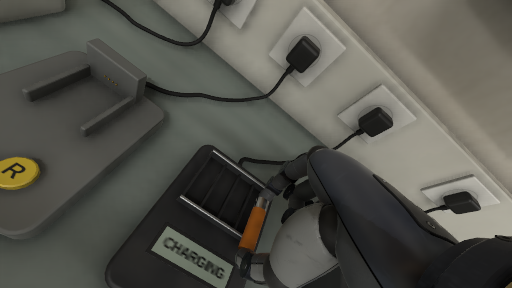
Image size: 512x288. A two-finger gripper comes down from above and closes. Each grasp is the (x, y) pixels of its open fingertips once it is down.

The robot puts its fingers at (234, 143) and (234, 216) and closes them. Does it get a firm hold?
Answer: No

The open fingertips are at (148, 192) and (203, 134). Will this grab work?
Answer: No

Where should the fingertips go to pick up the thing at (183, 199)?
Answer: [[186, 167], [253, 212]]

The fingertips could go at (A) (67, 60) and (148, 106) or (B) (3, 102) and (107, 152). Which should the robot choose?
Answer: A

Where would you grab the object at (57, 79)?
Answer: [[52, 66], [129, 119]]

